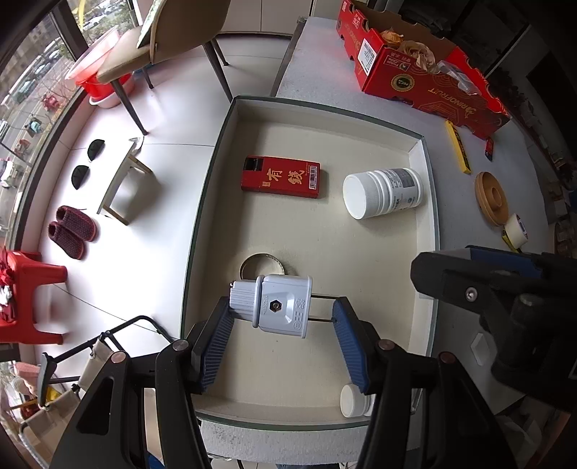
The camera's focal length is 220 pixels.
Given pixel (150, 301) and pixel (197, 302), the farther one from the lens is pixel (150, 301).
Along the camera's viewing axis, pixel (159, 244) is 702 millimetres out.
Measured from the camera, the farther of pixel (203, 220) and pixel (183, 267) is pixel (183, 267).
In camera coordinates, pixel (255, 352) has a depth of 169 millimetres.
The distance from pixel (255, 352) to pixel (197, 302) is 63 millimetres.
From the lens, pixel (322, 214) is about 194 millimetres away.
